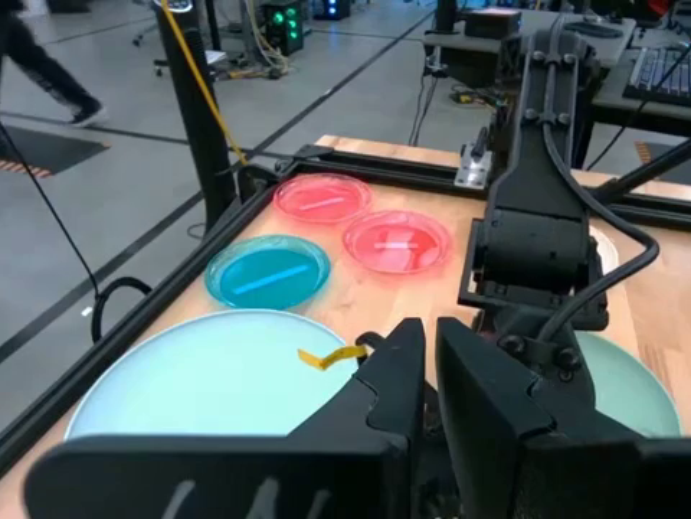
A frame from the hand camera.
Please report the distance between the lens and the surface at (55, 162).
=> Roughly 290.0 centimetres.
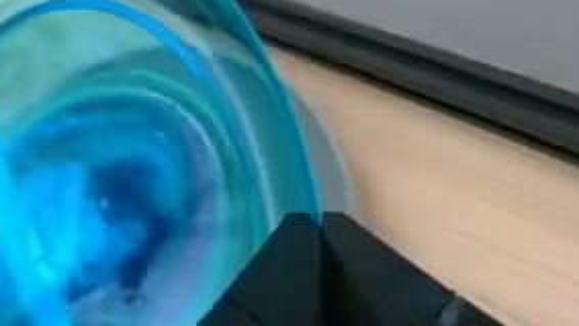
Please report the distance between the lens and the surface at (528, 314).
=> Roughly 24.4 centimetres.
